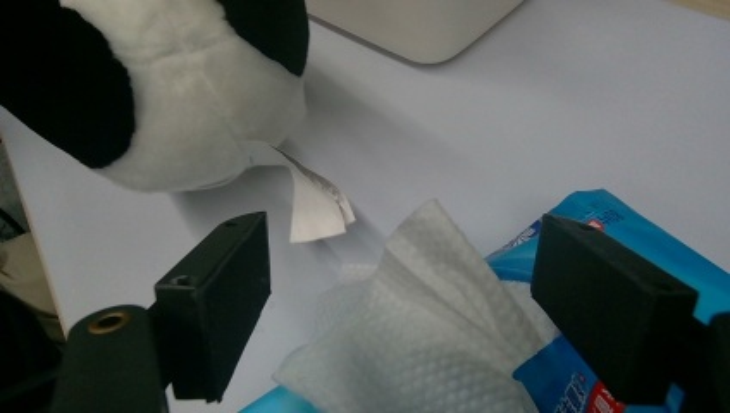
- Range to pixel x=173, y=367?
- About 0.068 m.
- Need depth of the wipe seen at x=422, y=329 from the camera.
- About 0.122 m.
- How far is pixel x=381, y=205 from where the picture was taken?
- About 0.241 m.
- Which object has the greater depth, pixel x=560, y=183 or pixel x=140, y=310?
- Pixel x=560, y=183.
- Please report the distance between the lens and pixel x=422, y=164.
- About 0.255 m.
